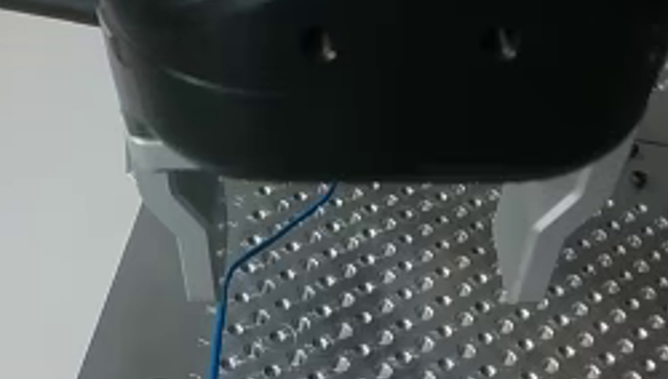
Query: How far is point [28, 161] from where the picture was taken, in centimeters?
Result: around 46.6 centimeters
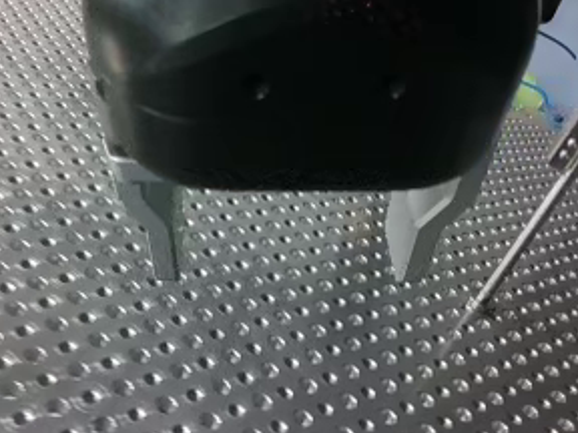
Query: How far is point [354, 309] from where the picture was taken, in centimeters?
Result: around 35.1 centimeters
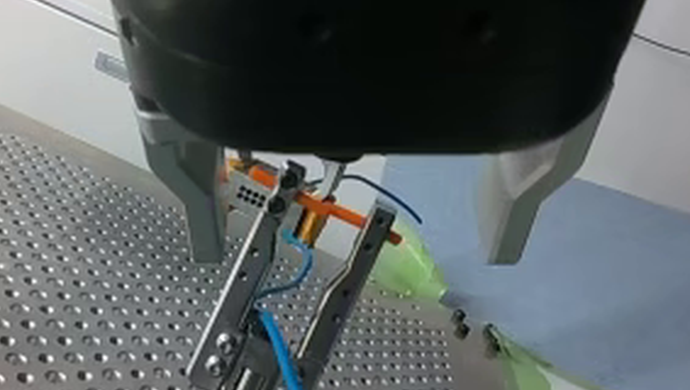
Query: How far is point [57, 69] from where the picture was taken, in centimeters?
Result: around 108.9 centimeters
